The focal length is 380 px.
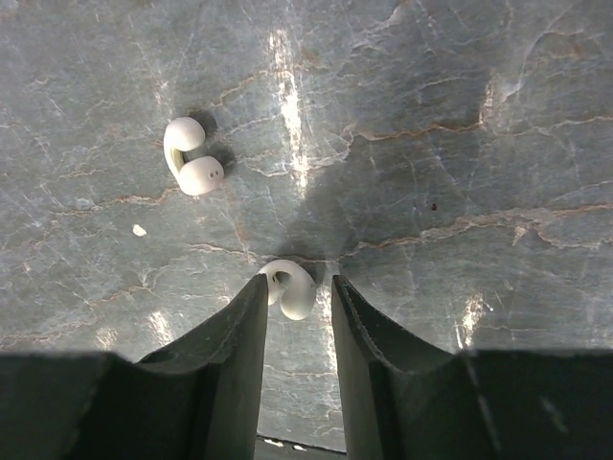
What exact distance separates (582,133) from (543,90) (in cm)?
1.7

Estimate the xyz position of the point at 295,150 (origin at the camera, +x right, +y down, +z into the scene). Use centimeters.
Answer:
(-0.3, -2.8, 13.1)

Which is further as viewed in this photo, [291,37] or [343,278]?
[343,278]

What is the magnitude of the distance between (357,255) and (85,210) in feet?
0.431

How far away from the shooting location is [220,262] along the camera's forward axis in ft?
0.556

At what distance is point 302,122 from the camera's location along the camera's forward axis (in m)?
0.125

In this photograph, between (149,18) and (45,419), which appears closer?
(45,419)

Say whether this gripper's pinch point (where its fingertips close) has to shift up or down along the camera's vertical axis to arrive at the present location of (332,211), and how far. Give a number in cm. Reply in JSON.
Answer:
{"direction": "up", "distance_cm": 2.8}

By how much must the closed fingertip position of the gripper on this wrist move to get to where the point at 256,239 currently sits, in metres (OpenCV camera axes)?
(-0.018, -0.017, 0.007)

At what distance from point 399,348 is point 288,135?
0.081m

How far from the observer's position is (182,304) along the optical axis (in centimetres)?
19.3

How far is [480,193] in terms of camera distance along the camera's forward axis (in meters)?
0.120

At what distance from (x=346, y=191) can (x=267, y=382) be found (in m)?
0.127

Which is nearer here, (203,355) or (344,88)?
(203,355)

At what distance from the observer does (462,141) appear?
11.3 cm

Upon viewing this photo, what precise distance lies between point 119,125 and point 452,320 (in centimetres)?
15.3

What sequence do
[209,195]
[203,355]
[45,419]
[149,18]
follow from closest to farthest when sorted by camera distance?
[45,419], [203,355], [149,18], [209,195]

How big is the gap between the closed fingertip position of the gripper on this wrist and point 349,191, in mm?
42

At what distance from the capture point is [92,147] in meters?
0.157

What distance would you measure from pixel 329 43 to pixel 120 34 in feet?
0.244

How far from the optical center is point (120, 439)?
3.6 centimetres

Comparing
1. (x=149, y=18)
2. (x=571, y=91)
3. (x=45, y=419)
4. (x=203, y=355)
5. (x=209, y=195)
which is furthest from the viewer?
(x=209, y=195)

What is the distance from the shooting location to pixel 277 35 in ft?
0.372

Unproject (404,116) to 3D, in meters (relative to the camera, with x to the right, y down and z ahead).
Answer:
(0.031, -0.035, 0.115)

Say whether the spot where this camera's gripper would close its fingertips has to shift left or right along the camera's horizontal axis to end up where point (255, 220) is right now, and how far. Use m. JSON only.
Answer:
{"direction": "left", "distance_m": 0.018}

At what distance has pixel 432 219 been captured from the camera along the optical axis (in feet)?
0.424

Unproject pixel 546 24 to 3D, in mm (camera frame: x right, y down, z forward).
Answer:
(61, -52, 94)
